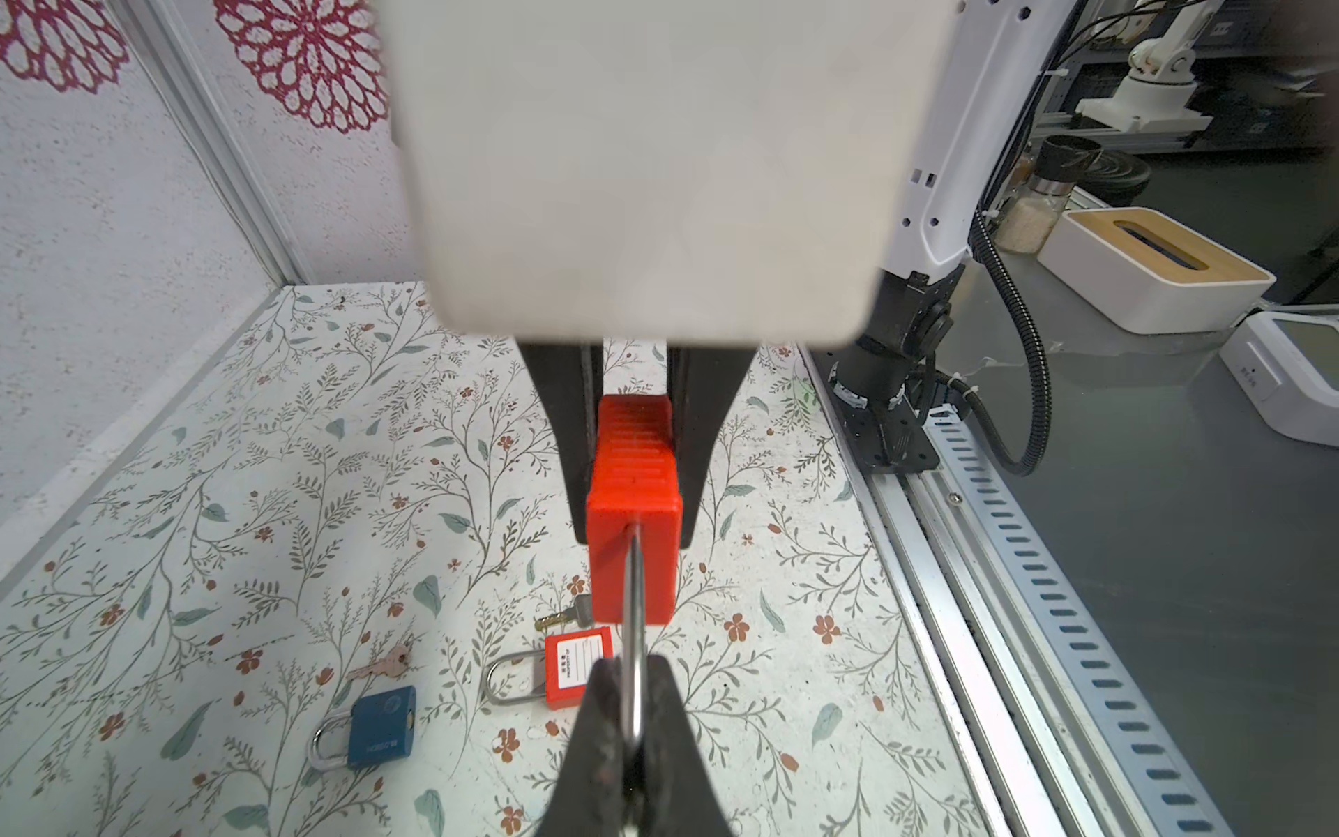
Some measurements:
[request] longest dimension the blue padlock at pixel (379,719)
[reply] approximately 73 millimeters
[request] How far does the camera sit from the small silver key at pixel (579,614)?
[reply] approximately 347 millimeters
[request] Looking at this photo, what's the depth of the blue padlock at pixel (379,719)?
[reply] approximately 295 millimeters
